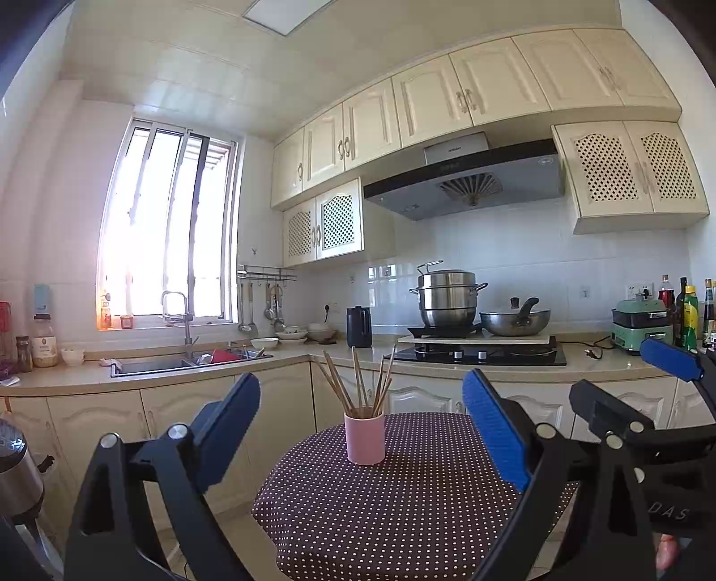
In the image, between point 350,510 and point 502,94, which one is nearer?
point 350,510

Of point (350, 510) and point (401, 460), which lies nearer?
point (350, 510)

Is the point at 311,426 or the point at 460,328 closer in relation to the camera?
the point at 460,328

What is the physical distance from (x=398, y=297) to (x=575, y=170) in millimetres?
1278

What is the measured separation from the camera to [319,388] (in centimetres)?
135.2

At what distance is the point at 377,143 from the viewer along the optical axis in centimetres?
128.4

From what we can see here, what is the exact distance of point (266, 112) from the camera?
1.516m

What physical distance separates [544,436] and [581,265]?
4.716 ft

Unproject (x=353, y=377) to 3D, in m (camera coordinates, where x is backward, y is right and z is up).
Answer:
(-1.199, -0.029, -0.354)

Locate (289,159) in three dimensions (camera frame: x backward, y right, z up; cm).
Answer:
(-177.6, -51.3, 100.9)

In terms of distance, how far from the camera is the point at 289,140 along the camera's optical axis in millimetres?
1797

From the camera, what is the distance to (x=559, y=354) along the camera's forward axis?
0.861 meters

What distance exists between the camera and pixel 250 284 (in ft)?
5.788

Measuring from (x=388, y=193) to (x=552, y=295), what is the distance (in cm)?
96.0

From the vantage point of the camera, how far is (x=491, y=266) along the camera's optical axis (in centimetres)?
135.4

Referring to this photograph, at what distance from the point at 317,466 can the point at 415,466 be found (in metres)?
0.202

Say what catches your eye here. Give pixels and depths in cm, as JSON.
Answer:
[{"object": "steamer pot", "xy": [448, 297], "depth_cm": 114.9}, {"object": "pink cup", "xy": [365, 438], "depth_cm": 49.7}, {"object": "polka-dot tablecloth", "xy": [394, 505], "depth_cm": 35.5}]

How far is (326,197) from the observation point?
169.6 centimetres
